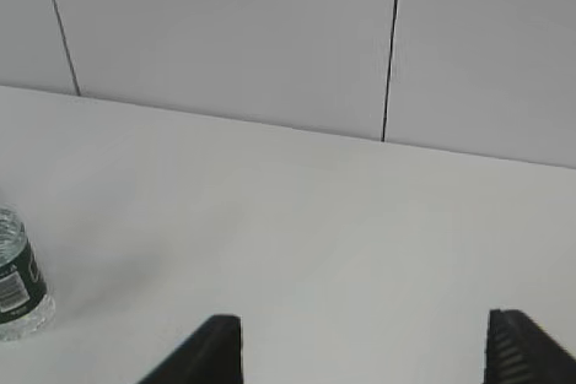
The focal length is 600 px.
Measured from the camera, the bottle is 0.441 metres away.
The TCP must translate sideways to align with the bottle, by 0.258 metres left.
